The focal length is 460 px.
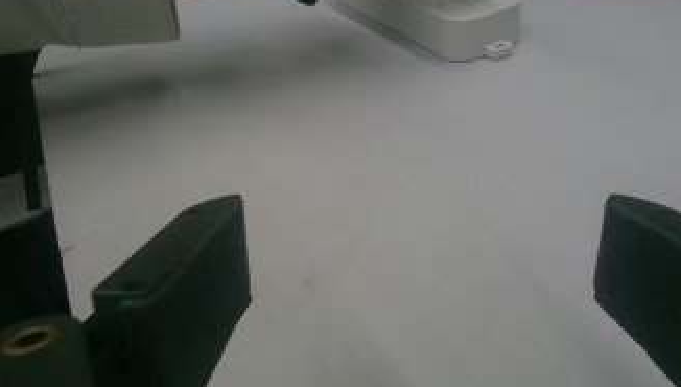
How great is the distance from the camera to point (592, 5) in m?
0.378

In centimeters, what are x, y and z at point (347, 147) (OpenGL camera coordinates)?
(0.5, 2.6, -26.0)

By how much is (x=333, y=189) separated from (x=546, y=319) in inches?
4.61

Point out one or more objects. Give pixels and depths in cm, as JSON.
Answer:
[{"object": "power strip", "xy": [433, 9], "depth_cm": 32.3}]

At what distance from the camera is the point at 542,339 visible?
6.18 inches

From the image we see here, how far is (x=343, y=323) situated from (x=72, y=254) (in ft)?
0.442

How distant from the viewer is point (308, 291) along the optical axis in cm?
18.6

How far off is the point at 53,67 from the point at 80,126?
120 mm

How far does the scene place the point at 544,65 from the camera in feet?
1.009

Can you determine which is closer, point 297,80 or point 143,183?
point 143,183

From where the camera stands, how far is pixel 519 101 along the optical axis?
276 millimetres

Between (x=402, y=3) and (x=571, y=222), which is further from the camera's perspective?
(x=402, y=3)

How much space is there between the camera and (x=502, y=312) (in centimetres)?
16.7

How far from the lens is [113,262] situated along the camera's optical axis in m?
0.212

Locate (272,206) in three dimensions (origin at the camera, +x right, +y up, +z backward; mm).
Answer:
(-33, -6, -229)

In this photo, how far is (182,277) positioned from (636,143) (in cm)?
24.7

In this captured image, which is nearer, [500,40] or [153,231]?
[153,231]

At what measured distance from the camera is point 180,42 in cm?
40.6
